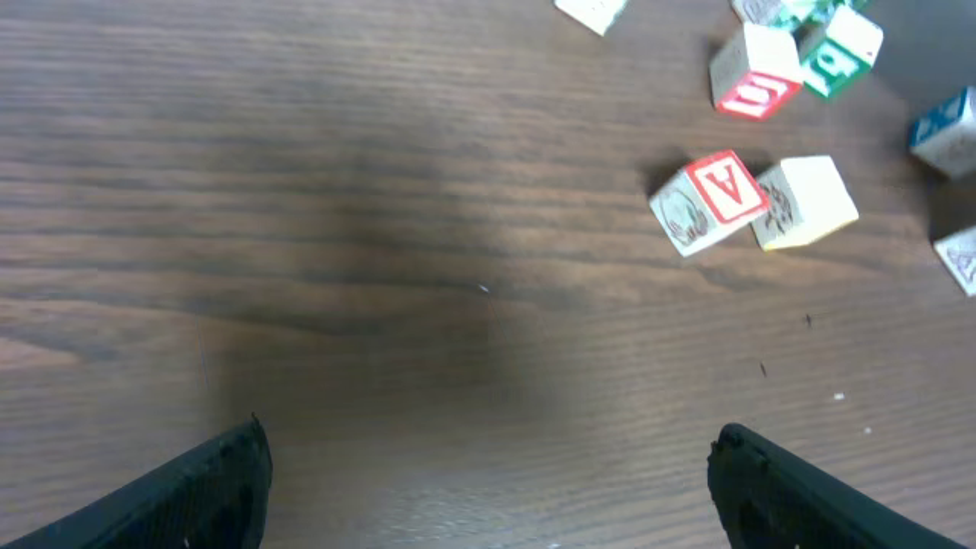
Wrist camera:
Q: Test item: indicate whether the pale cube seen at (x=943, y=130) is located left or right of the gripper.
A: Right
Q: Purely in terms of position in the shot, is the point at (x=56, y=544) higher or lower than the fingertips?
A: Lower
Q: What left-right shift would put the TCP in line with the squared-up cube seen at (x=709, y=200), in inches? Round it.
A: Right by 3 in
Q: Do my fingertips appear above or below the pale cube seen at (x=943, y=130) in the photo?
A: Below
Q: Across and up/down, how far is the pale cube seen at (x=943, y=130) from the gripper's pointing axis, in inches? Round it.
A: Right by 10 in; up by 1 in
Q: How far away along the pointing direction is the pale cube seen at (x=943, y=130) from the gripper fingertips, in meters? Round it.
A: Around 0.21 m
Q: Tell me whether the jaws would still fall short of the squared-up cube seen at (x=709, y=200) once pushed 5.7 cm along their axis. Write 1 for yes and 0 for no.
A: 1
